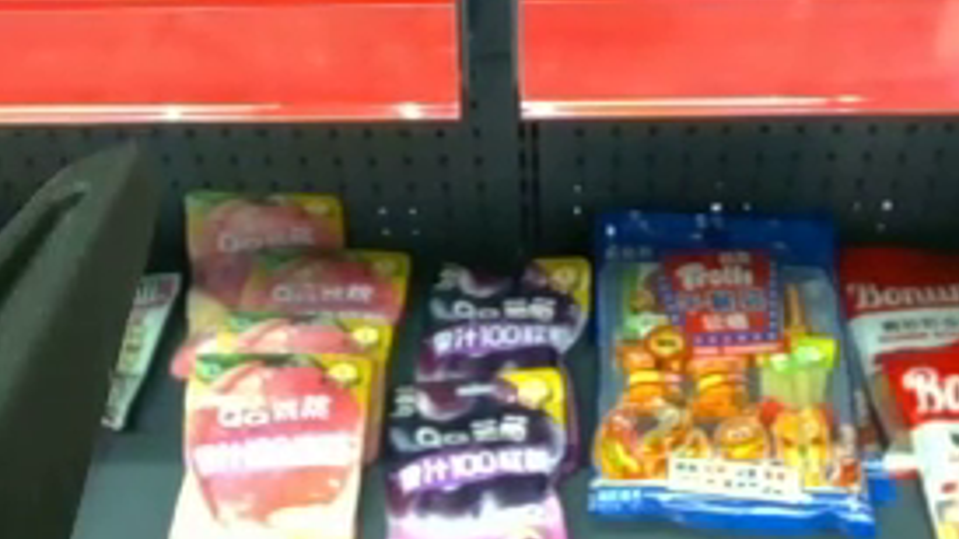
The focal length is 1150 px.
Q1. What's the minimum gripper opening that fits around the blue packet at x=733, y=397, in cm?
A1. ~14.7 centimeters

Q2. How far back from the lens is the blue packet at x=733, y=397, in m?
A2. ~0.683 meters

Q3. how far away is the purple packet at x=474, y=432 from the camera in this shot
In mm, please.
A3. ~692 millimeters

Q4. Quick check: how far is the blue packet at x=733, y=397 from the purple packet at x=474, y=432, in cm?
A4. ~15.6 centimeters

